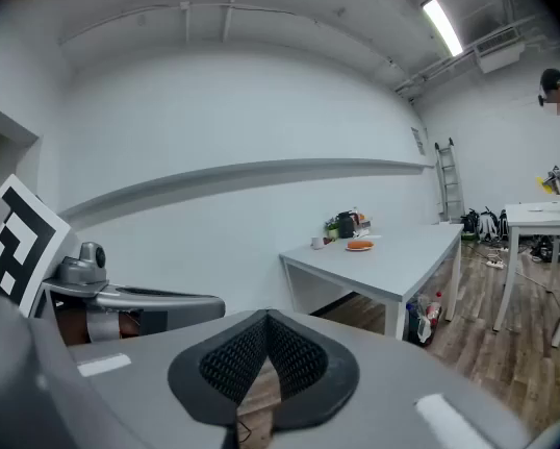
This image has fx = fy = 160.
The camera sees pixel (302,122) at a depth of 129.0 centimetres.
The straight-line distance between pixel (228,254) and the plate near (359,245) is 91.3 centimetres.
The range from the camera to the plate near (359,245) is 89.0 centimetres.
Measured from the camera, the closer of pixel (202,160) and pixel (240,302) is pixel (202,160).
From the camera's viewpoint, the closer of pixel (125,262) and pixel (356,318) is pixel (125,262).
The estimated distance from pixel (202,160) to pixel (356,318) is 179.9 centimetres.
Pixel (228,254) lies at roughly 114.7 centimetres from the camera.
